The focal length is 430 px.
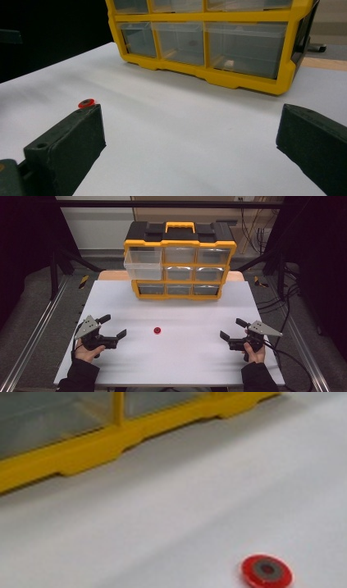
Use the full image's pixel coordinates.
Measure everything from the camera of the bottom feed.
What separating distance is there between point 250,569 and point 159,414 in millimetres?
185

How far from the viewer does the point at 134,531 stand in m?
0.286

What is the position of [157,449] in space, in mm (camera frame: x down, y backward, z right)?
(-36, -383, -15)

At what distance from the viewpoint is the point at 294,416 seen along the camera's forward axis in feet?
1.550

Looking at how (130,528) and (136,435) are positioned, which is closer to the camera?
(130,528)

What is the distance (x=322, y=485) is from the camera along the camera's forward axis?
1.181ft

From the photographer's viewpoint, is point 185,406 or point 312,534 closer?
point 312,534

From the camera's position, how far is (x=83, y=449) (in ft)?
1.080

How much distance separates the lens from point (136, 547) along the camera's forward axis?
0.272 m

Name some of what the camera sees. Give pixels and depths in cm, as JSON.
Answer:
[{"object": "red disc", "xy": [265, 573], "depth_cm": 25.7}]

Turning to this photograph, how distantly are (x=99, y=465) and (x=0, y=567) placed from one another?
131mm

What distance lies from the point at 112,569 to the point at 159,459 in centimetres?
13.8

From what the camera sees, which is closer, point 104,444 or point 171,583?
point 171,583

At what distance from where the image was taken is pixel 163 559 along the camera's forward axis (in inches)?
10.48

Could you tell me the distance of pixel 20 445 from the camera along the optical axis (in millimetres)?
304

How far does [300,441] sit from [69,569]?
0.881 feet

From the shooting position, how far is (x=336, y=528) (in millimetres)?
313

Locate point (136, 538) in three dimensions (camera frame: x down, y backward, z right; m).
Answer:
(0.032, -0.281, -0.025)
